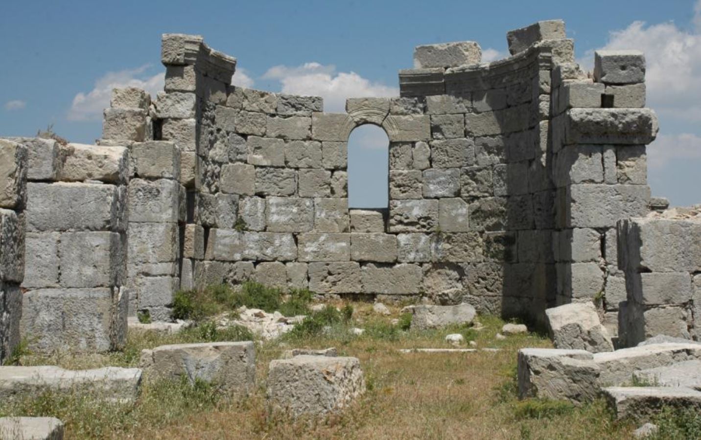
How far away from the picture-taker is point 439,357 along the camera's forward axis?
10.9 meters

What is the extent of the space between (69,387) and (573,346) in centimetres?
611

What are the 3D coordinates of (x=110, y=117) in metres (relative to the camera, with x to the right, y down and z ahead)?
(-3.99, -1.72, 13.62)

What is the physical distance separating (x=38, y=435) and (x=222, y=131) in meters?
11.5

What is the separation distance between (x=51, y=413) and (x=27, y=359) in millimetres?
2423

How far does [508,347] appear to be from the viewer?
12055 mm

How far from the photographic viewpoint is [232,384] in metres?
7.52

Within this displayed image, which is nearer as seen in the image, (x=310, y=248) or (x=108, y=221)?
(x=108, y=221)

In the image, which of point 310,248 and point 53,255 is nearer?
point 53,255

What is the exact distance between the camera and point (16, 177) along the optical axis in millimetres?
7629

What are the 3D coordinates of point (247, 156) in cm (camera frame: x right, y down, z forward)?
(-206, -127, 1638)

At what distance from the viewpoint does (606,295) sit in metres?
12.9

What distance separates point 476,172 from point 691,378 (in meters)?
9.72

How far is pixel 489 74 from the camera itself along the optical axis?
1623 centimetres

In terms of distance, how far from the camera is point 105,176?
32.1 feet

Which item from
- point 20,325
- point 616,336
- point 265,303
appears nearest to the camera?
point 20,325

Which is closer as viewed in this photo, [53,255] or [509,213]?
[53,255]

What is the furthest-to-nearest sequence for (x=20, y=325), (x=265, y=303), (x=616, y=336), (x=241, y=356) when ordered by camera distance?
(x=265, y=303) > (x=616, y=336) > (x=20, y=325) > (x=241, y=356)

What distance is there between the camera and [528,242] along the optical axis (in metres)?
15.6

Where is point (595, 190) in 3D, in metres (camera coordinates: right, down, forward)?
(3.90, -0.46, 13.04)

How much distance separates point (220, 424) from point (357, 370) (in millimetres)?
1415

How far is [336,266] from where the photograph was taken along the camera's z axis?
54.5ft

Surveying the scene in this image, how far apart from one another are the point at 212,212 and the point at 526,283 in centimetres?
617
